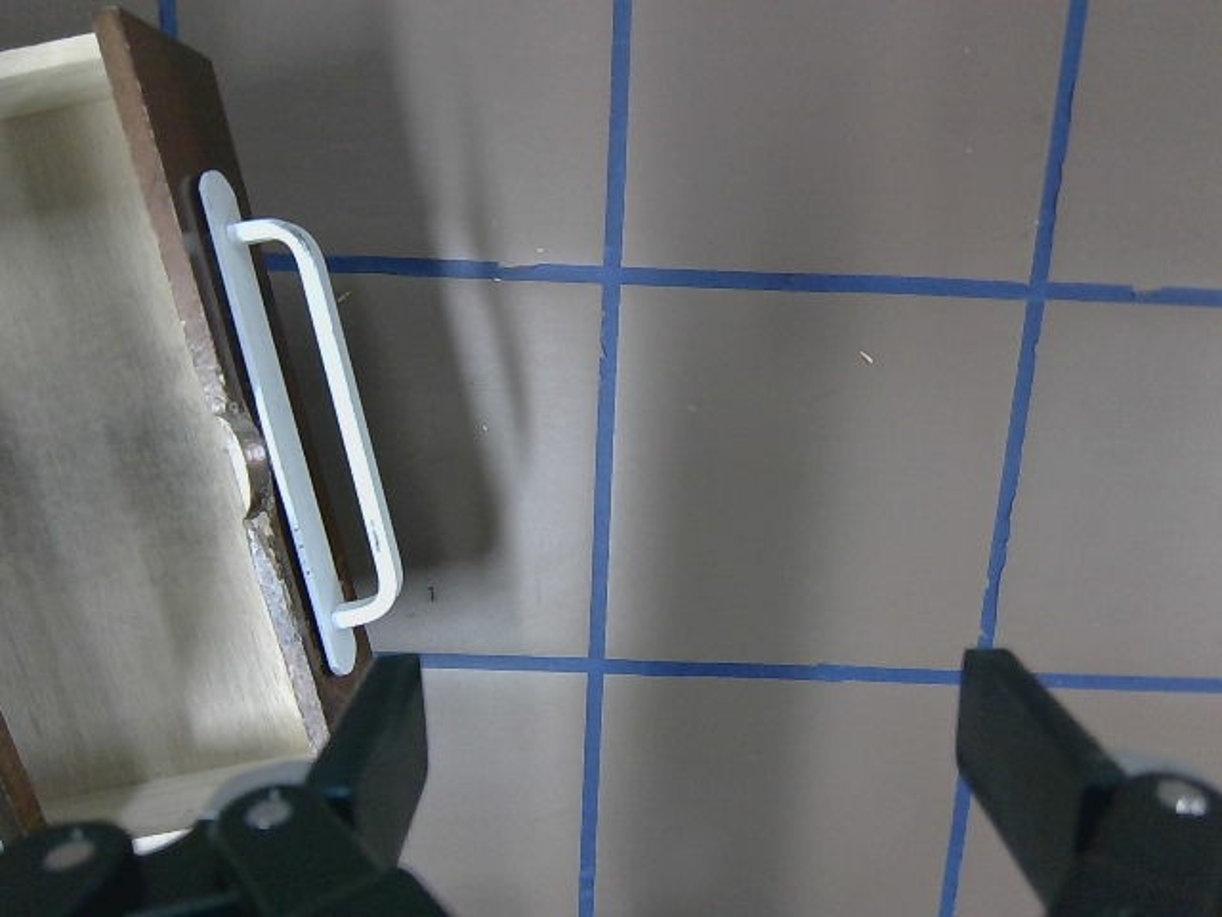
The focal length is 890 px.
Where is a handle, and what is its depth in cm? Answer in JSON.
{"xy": [235, 234], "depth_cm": 35.5}
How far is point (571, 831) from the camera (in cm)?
57.7
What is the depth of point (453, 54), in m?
0.467
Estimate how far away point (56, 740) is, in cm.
48.7
